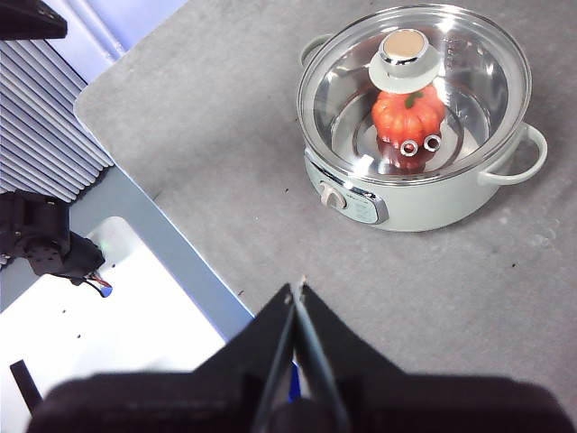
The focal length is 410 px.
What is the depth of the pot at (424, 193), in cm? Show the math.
True size ≈ 22.8 cm
Opposite edges: (304, 143), (530, 92)
Size in pixels = sqrt((530 - 304)^2 + (143 - 92)^2) = 232 px
Depth = focal length * true size / size in pixels = 410 * 22.8 / 232 = 40.3 cm
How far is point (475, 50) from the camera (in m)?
0.459
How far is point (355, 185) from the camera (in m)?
0.422
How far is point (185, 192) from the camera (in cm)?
62.6
